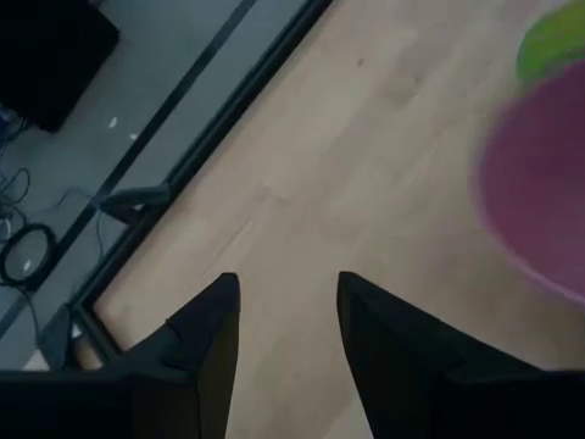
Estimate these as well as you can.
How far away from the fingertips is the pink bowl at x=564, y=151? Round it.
0.20 metres
